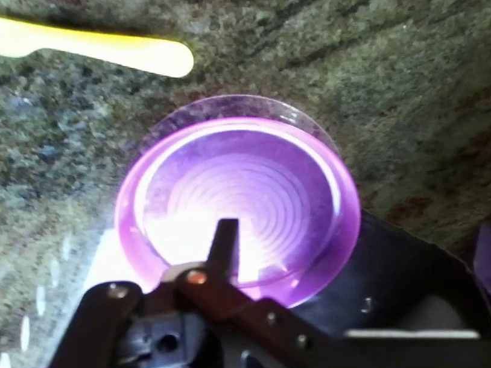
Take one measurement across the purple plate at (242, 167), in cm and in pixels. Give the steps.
Physical size ≈ 18.2 cm
Edges: (118, 195), (359, 221)
Size in pixels = √((359 - 118)² + (221 - 195)²) = 242 px
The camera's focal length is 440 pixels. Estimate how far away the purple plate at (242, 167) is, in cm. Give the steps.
Distance from the camera = focal length · physical size / size in pixels = 440 · 18.2 / 242 = 33.1 cm
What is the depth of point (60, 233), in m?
0.351
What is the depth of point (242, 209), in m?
0.352
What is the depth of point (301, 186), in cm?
34.5
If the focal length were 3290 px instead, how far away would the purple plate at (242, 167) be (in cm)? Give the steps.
Distance from the camera = focal length · physical size / size in pixels = 3290 · 18.2 / 242 = 247.4 cm
